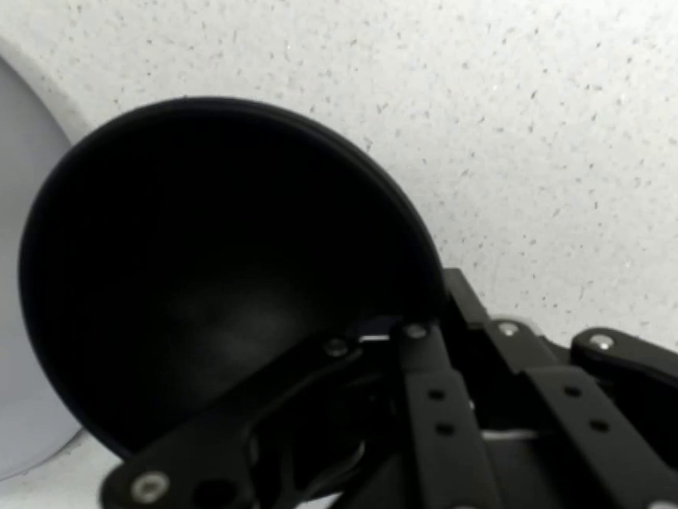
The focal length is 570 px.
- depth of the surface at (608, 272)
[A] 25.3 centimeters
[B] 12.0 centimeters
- A
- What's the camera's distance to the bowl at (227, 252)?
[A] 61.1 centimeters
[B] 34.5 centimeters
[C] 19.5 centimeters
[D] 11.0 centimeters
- C
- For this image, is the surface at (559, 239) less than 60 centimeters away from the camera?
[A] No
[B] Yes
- B
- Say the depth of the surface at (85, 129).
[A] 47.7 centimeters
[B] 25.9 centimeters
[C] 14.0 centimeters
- B
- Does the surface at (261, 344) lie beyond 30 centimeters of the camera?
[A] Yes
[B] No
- B
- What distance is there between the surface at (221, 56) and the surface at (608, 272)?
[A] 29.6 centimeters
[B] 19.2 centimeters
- B
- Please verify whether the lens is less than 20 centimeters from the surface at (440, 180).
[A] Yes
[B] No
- B
